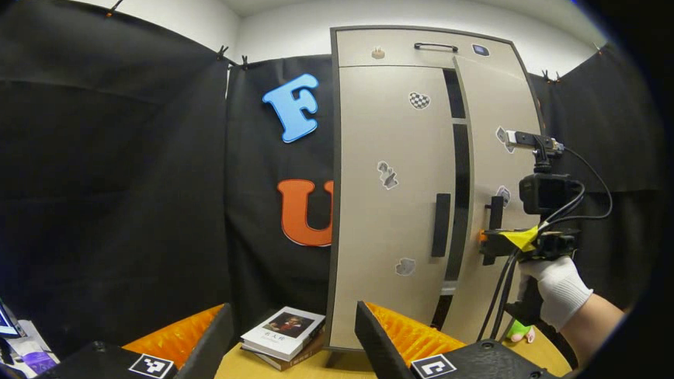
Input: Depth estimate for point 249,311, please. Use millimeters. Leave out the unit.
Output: 1023
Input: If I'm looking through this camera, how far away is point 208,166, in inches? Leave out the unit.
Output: 35.5
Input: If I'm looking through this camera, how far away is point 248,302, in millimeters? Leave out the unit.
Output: 1020
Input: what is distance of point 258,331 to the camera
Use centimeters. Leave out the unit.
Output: 66.6
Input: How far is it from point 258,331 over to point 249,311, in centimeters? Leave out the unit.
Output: 42.0
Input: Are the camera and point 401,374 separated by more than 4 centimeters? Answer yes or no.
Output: yes
